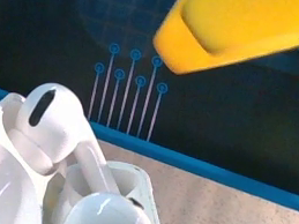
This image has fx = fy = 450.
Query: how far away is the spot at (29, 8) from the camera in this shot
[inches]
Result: Close to 29.4 in.
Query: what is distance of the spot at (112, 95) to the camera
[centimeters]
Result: Depth: 75.1 cm.
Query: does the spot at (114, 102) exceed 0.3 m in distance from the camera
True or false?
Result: true
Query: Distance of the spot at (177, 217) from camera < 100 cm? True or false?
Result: true
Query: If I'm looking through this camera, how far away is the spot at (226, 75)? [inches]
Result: That's 27.1 in.
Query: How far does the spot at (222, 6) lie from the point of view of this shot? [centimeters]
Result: Its depth is about 10.0 cm.
